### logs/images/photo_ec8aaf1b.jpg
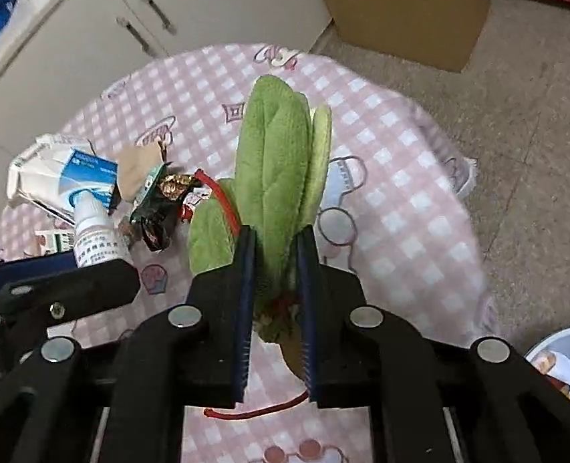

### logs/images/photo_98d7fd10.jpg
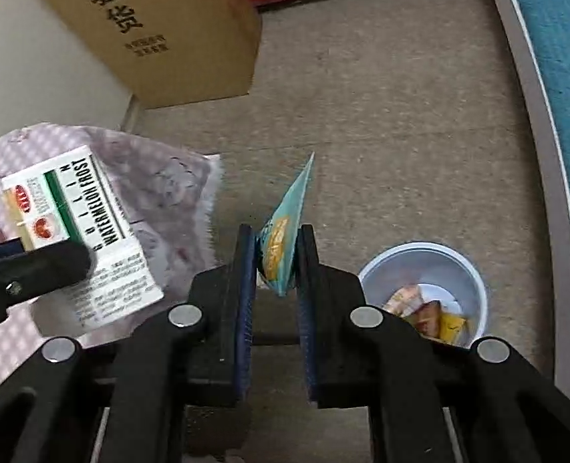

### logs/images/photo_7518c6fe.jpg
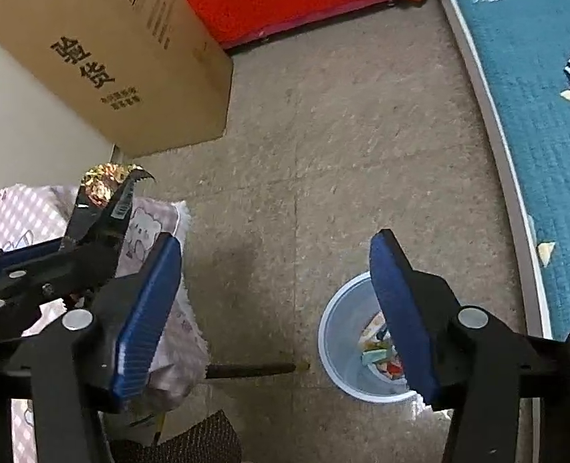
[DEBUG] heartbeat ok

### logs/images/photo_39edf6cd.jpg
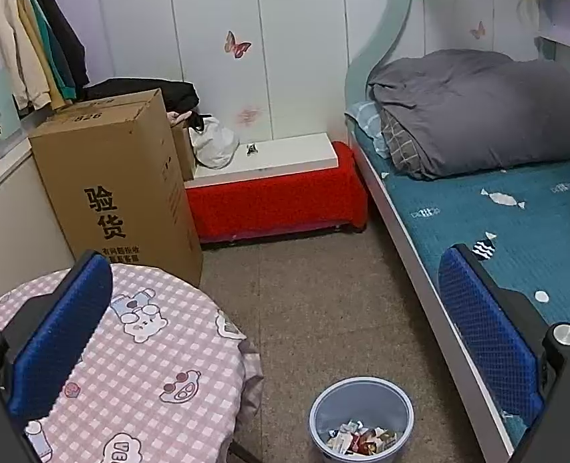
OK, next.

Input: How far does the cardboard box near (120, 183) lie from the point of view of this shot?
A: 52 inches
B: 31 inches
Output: A
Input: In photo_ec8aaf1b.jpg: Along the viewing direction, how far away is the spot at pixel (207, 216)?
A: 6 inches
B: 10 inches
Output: A
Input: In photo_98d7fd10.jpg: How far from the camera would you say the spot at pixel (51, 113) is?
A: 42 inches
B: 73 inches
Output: A
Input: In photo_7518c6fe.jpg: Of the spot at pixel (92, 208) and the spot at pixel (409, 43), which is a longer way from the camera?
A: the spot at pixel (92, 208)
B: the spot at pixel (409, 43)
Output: B
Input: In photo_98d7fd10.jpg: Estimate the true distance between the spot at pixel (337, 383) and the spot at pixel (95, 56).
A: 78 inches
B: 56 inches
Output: B
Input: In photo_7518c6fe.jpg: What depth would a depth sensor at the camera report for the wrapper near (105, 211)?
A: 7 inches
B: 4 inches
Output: A
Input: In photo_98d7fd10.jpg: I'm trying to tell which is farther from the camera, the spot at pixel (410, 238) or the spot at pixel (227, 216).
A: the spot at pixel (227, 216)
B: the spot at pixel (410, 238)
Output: A
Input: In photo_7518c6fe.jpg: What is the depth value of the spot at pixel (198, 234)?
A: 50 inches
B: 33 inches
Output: A
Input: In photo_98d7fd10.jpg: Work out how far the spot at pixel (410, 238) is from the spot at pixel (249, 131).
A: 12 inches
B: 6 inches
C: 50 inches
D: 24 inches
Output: D
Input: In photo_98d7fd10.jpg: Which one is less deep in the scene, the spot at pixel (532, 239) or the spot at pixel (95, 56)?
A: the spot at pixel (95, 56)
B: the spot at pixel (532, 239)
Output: B
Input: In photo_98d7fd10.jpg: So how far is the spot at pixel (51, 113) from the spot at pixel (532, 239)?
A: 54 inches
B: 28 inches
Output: A
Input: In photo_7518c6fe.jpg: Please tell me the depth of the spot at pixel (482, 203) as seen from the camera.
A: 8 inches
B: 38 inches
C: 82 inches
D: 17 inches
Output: B
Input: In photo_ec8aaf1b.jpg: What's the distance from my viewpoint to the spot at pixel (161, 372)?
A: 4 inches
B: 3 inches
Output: B
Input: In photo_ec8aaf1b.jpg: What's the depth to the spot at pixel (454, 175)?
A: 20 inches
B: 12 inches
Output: A
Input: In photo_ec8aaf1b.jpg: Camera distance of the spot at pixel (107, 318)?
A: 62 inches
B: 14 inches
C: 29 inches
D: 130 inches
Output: B
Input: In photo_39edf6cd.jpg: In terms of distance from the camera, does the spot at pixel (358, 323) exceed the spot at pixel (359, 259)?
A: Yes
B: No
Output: B
